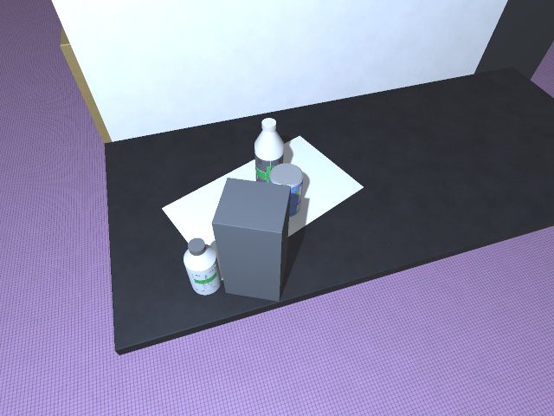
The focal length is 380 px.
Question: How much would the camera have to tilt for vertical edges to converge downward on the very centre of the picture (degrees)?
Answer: 39

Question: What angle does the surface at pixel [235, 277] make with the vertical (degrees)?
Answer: 0

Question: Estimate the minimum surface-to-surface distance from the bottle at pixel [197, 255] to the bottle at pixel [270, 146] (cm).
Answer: 23.0

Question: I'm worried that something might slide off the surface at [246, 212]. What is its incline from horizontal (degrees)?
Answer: 0

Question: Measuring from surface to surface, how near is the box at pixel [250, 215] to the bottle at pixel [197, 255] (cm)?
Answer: 1.5

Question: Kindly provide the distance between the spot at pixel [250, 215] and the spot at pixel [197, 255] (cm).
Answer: 14.7

